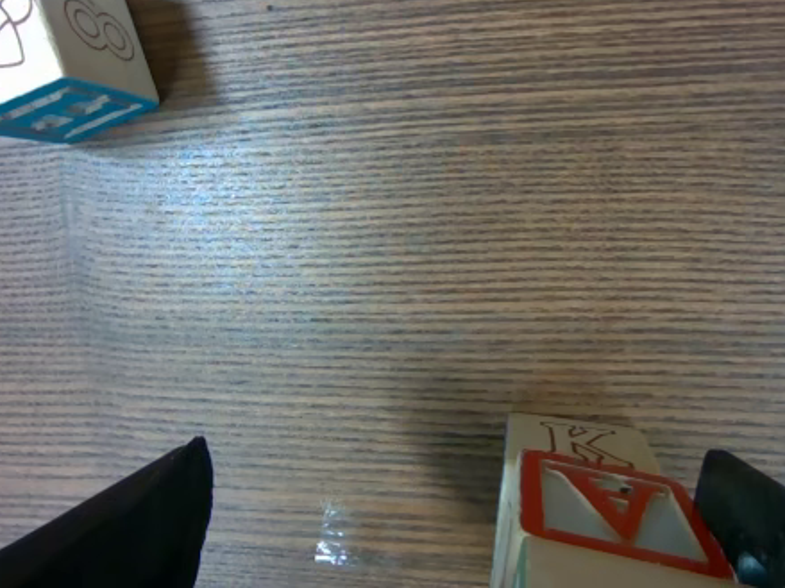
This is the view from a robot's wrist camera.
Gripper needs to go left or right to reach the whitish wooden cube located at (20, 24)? Left!
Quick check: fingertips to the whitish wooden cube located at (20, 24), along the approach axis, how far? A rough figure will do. It's 0.05 meters.
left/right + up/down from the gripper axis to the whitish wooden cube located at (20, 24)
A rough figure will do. Go 0.08 meters left and 0.07 meters up.
